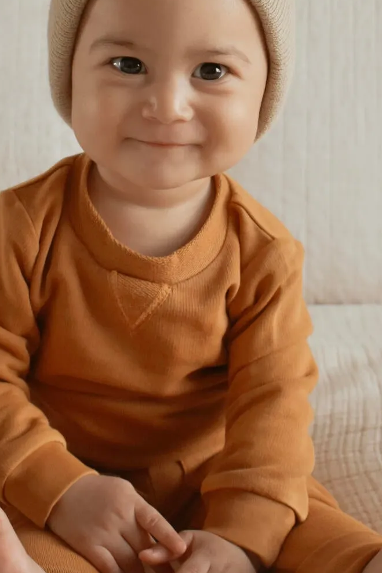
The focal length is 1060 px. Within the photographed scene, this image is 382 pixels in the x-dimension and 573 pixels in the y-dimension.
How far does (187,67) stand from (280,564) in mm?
400

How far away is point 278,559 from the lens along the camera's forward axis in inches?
34.1

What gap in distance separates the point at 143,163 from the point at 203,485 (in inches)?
10.7

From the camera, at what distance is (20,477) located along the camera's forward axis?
2.78ft

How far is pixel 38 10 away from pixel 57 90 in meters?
0.49

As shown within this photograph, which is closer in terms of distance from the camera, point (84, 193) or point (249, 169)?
point (84, 193)

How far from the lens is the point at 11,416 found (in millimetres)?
875

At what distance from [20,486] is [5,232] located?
0.72ft

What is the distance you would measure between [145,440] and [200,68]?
1.11ft

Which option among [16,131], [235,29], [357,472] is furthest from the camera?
[16,131]

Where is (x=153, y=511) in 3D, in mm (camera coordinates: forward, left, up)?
(820, 28, -170)

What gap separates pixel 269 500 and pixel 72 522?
16cm

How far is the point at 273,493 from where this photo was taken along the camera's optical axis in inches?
33.6

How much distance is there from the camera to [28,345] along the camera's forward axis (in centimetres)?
96

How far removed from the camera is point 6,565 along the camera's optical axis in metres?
0.70

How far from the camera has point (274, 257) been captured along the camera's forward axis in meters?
0.94

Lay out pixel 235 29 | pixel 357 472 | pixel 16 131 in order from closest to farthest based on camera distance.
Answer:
pixel 235 29
pixel 357 472
pixel 16 131

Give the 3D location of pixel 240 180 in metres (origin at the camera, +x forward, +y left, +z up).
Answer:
(1.41, -0.07, 0.14)

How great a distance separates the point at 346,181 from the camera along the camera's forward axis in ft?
4.56

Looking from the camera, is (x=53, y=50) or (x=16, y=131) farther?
(x=16, y=131)

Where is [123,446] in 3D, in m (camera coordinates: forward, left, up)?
(0.96, 0.06, -0.14)

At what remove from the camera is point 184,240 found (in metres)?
0.94

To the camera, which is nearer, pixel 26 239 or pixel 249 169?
pixel 26 239
